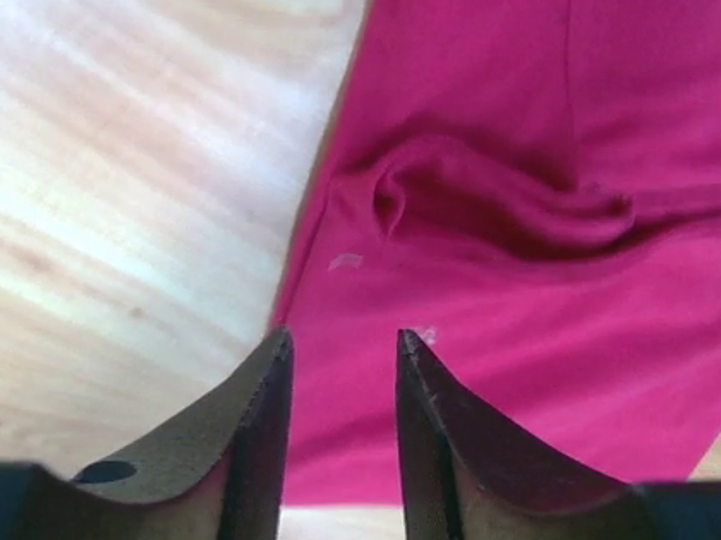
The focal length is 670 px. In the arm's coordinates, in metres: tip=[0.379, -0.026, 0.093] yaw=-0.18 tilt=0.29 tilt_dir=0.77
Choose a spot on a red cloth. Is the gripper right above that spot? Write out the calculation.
Red cloth: pixel (605, 162)
Spot straight below the gripper: (301, 173)
Error right in the image: about 0.097 m
Error up in the image: about 0.003 m
Image right, in the arm's axes = (cos(yaw), sin(yaw)) = (cos(-0.18), sin(-0.18)) = (0.984, -0.179)
Image up, in the arm's axes = (-sin(yaw), cos(yaw)) = (0.179, 0.984)
Move = error right * image right + error up * image up = 0.097 * (0.984, -0.179) + 0.003 * (0.179, 0.984) = (0.096, -0.014) m
Goal = tip + move = (0.379, -0.026) + (0.096, -0.014) = (0.475, -0.040) m
Distance to move = sqrt(0.096^2 + (-0.014)^2) = 0.097 m
Lined up (within 0.02 m)? 0.097 >= 0.02, so no
